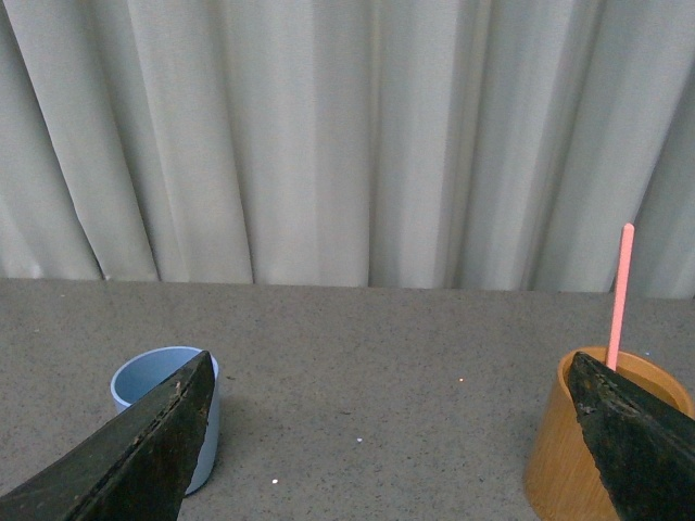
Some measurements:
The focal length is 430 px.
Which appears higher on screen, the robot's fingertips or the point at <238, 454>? the robot's fingertips
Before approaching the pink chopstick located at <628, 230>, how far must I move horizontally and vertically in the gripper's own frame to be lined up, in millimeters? 197 to the right, then 66 down
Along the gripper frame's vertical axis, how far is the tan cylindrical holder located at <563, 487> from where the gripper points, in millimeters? 229 down
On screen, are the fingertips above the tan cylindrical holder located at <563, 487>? yes
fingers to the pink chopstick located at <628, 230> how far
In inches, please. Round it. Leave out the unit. 12
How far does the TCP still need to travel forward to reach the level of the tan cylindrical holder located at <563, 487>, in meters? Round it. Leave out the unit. 0.12
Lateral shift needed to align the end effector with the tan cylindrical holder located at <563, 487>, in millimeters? 149 to the right
